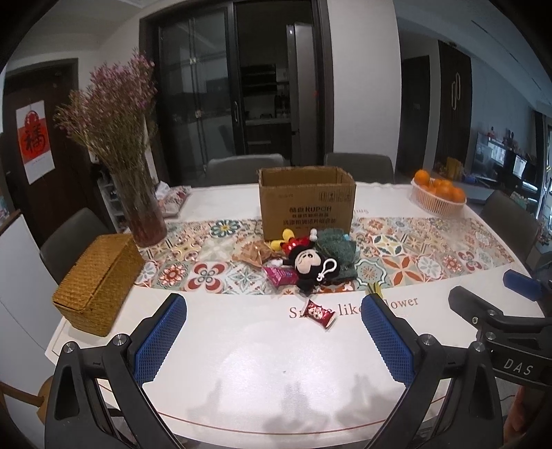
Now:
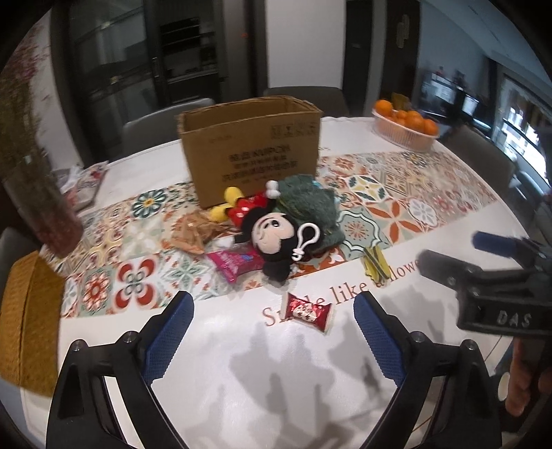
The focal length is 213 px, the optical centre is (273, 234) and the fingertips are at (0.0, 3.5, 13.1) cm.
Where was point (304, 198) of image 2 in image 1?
[333, 244]
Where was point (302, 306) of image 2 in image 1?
[315, 308]
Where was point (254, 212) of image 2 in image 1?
[298, 247]
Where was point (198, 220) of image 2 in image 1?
[261, 245]
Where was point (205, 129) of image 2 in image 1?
[276, 187]
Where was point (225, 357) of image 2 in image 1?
[256, 332]
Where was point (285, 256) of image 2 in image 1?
[312, 276]
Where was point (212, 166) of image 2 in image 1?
[277, 213]
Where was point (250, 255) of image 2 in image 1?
[291, 272]
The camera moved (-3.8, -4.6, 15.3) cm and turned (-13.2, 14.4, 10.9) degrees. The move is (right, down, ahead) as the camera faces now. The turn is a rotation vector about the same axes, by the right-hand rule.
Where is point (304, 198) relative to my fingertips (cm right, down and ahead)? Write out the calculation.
Same point in image 1: (333, 244)
Lens distortion: small
Corrected for the turn = (333, 244) rotated by (13.2, -14.4, -10.9) degrees = (275, 189)
Disparity in x = 275 − 304 = -29 px
Pixels from centre = 275 − 273 = 2 px
Depth = (focal length × move right − pixels from centre × move ahead) / disparity = (213 × (-3.8) − 2 × 15.3) / (-29) = (-809.4 − 30.6) / (-29) = -840 / (-29) = 29.0 cm
Right of the camera ≈ 4.3 cm
Down from the camera ≈ -5.1 cm
Offset = (right, down, depth) − fingertips = (4.3, -5.1, 29.0) − (0.0, 3.5, 13.1) = (4.3, -8.6, 15.9) cm
Would the fingertips close on that exact spot? no
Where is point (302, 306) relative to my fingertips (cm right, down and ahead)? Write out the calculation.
Same point in image 1: (315, 308)
Lens distortion: small
Corrected for the turn = (315, 308) rotated by (13.2, -14.4, -10.9) degrees = (268, 252)
Disparity in y = 252 − 306 = -54 px
Pixels from centre = 252 − 234 = 18 px
Depth = (focal length × move down − pixels from centre × move ahead) / disparity = (213 × (-4.6) − 18 × 15.3) / (-54) = (-979.8 − 275.4) / (-54) = -1255.2 / (-54) = 23.2 cm
Right of the camera ≈ 3.4 cm
Down from the camera ≈ 8.2 cm
Offset = (right, down, depth) − fingertips = (3.4, 8.2, 23.2) − (0.0, 3.5, 13.1) = (3.4, 4.7, 10.1) cm
Would the fingertips close on that exact spot? no
